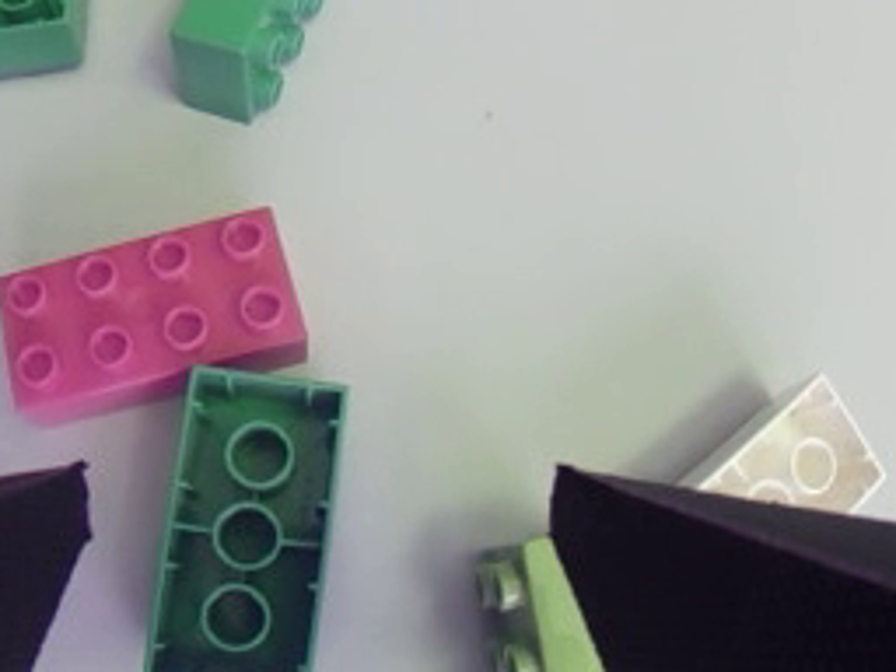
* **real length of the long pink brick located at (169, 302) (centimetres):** 6
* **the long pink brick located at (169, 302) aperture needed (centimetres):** 3
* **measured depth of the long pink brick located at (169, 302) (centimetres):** 16
